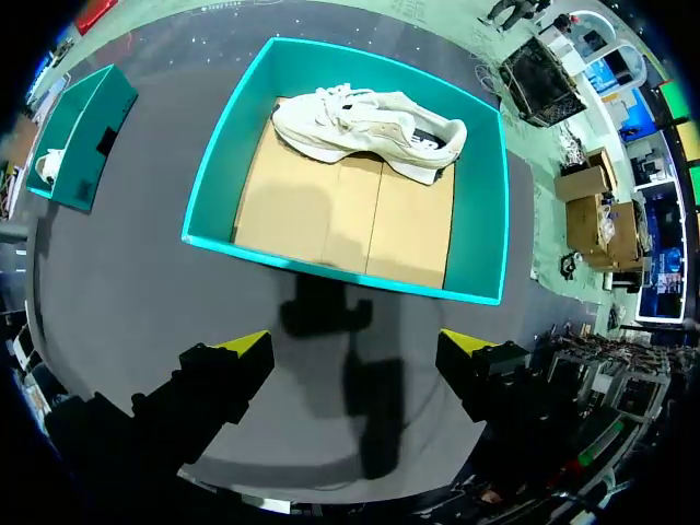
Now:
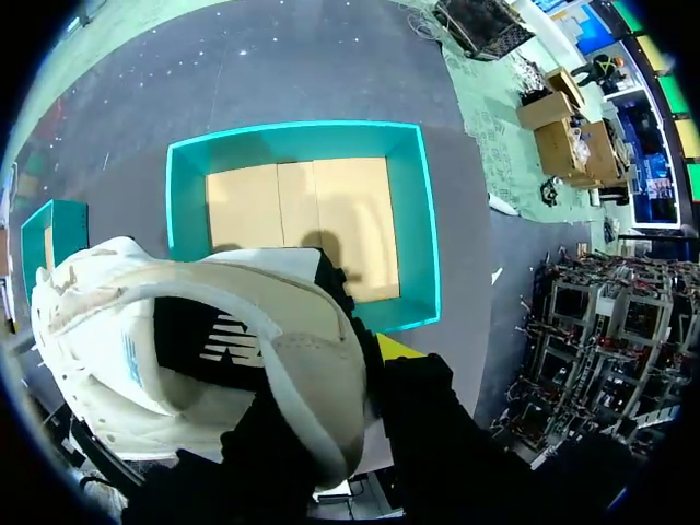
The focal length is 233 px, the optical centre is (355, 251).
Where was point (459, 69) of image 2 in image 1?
[512, 127]
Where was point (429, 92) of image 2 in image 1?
hidden
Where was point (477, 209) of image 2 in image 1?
[524, 229]
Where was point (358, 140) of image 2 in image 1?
[442, 109]
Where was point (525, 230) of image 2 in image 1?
[539, 296]
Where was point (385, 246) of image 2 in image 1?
[439, 227]
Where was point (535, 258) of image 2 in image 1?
[541, 327]
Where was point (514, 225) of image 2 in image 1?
[531, 287]
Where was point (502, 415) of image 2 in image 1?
[467, 480]
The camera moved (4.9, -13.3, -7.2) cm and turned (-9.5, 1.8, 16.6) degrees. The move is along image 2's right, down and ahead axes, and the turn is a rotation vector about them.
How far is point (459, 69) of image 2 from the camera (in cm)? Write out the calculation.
Match in image 1: (512, 127)
Lens distortion: too large to triangulate
Depth by eye ≈ 135.6 cm
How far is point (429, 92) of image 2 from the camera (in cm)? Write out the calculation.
Match in image 1: hidden, so can't triangulate
Depth by eye ≈ 129.0 cm
